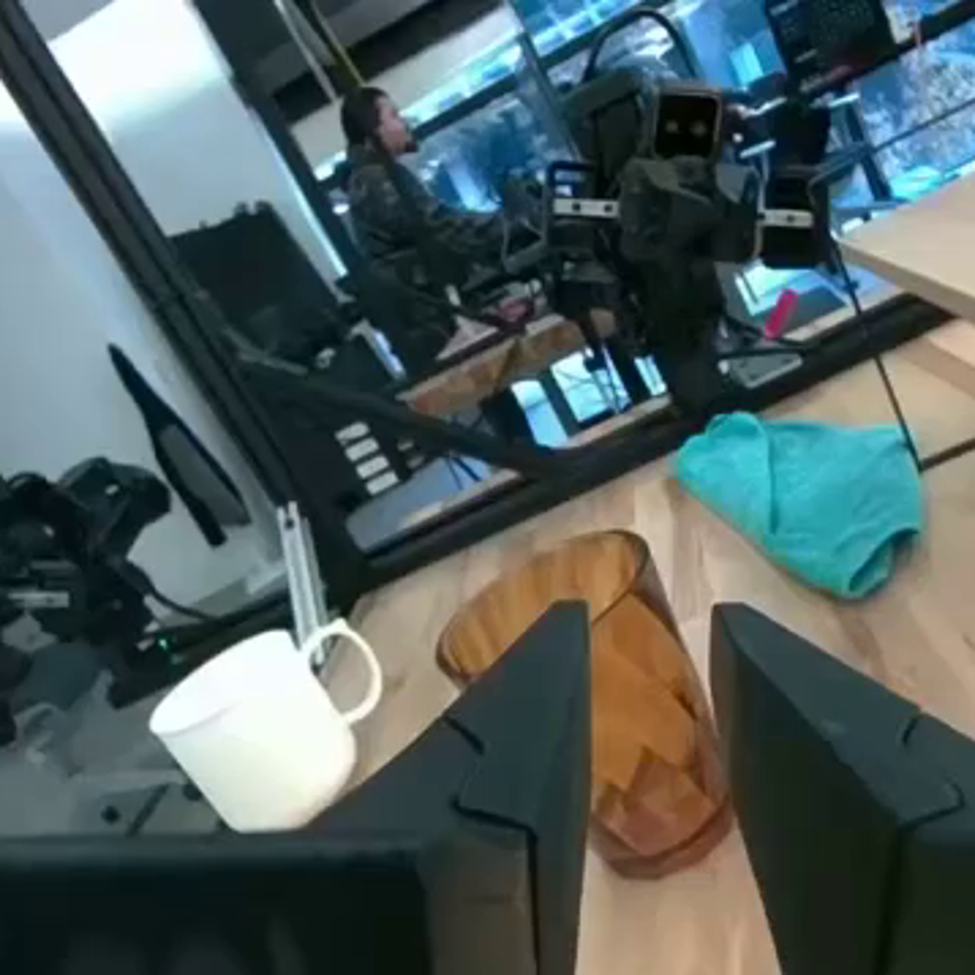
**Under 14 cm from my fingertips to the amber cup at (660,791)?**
nope

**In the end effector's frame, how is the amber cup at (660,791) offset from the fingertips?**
1.5 cm right; 16.0 cm down; 16.7 cm forward

